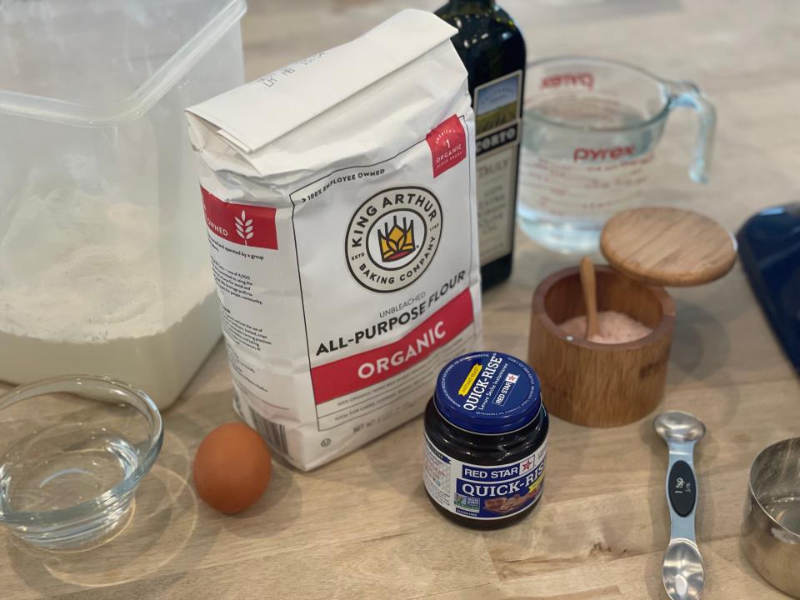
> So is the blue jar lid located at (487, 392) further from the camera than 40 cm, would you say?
Yep.
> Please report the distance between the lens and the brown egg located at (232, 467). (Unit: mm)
794
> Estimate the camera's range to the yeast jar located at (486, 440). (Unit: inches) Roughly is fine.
30
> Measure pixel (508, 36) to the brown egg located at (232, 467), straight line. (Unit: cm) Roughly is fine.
31
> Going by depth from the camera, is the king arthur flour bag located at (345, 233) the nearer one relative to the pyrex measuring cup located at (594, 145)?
Yep.
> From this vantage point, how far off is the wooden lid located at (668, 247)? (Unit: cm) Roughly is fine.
88
